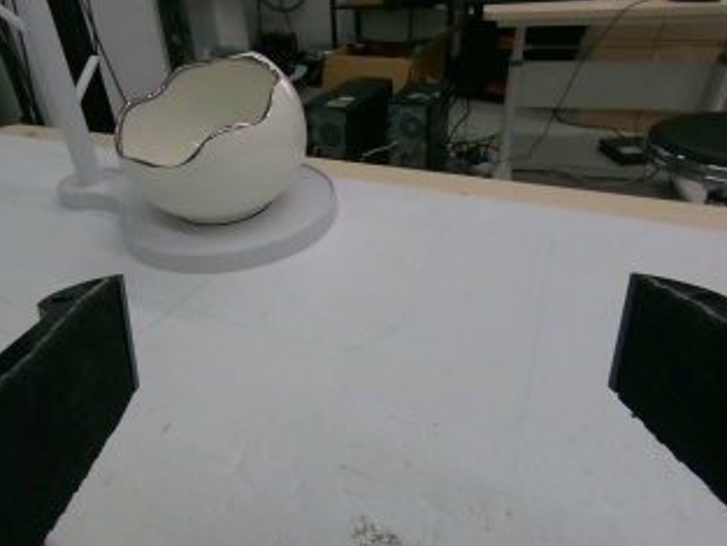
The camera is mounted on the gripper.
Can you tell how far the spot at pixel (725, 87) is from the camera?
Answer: Roughly 158.4 cm from the viewpoint.
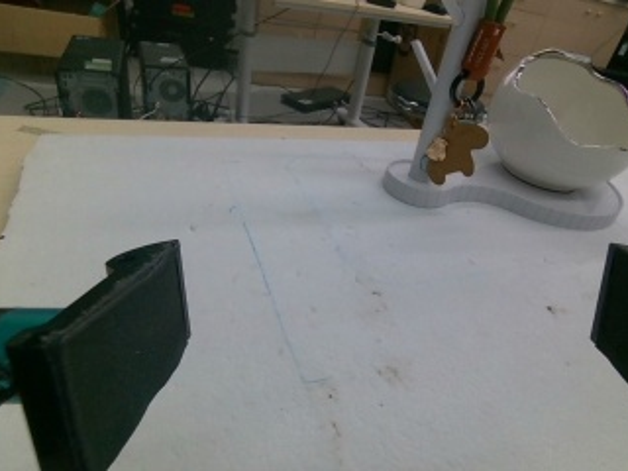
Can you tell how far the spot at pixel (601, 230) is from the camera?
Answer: Roughly 35.7 cm from the viewpoint.
